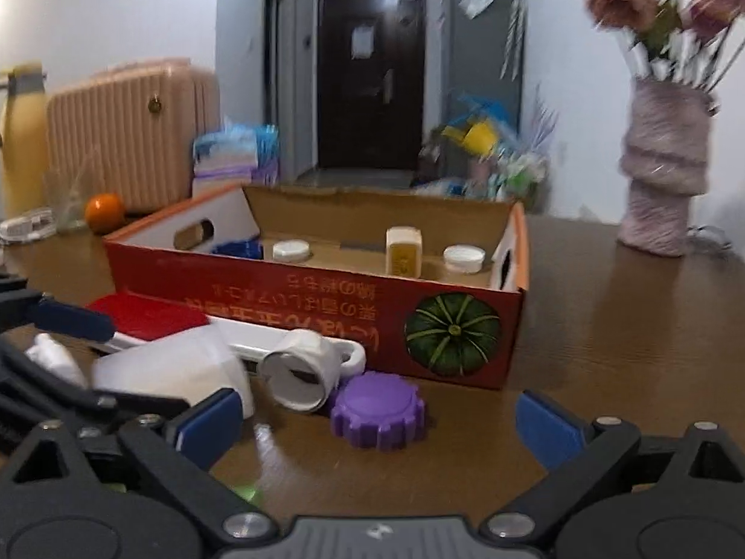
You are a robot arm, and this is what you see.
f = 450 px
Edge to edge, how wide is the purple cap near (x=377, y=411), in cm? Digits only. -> 5.1
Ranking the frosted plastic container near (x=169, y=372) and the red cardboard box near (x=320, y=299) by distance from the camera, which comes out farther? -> red cardboard box
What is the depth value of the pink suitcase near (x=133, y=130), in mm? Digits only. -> 567
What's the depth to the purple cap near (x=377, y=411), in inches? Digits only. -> 9.2
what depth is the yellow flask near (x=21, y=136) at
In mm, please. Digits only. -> 586
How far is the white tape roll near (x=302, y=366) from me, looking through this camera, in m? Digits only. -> 0.251
